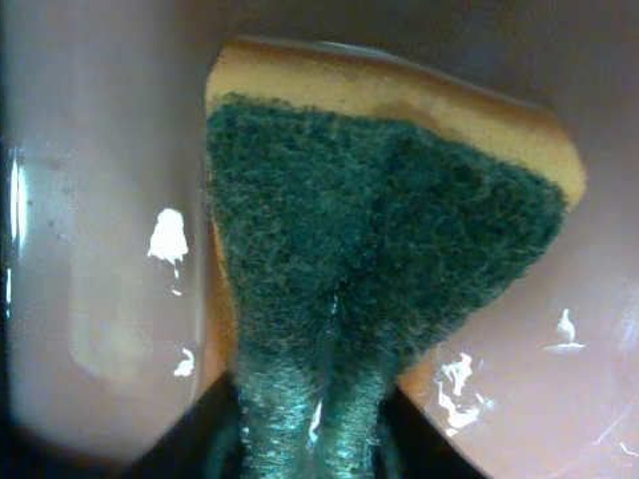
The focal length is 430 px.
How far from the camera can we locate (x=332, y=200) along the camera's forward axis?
2.57 inches

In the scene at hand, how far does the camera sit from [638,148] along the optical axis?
75 mm

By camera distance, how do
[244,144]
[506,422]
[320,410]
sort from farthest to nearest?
[506,422] → [320,410] → [244,144]

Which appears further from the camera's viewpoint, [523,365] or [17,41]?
[523,365]

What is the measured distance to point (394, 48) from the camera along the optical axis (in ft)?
0.224

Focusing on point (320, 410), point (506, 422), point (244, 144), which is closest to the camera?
point (244, 144)

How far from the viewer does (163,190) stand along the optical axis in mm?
82

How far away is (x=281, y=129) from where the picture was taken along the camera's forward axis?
0.200 feet

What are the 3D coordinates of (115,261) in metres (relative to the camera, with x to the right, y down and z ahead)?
(-0.044, 0.005, 0.091)

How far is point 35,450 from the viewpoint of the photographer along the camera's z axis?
12.1 centimetres

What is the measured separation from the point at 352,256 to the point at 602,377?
0.072m

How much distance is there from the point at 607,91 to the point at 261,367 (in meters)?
0.074

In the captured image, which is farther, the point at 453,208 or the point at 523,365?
the point at 523,365

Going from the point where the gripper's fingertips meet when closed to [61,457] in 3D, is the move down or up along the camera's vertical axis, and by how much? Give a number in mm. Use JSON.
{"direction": "down", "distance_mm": 30}

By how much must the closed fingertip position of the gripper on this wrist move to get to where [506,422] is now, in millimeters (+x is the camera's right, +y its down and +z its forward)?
(51, 12, 14)

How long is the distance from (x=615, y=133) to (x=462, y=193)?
0.033 metres

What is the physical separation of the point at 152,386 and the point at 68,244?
1.68 inches

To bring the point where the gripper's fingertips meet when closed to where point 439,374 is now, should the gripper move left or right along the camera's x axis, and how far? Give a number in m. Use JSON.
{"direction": "right", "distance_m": 0.032}

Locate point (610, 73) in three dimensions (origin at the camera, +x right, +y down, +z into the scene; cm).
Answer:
(4.6, -2.6, 6.9)

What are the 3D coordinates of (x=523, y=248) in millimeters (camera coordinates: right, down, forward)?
(31, 1, 66)

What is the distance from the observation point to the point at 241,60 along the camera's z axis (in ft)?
0.205

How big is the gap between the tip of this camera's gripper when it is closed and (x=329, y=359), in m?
0.021

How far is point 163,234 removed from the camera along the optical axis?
0.286 ft

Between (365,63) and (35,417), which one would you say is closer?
(365,63)

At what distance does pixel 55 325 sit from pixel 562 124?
11.4 centimetres

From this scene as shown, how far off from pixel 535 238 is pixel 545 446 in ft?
0.248

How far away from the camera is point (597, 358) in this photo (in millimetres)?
98
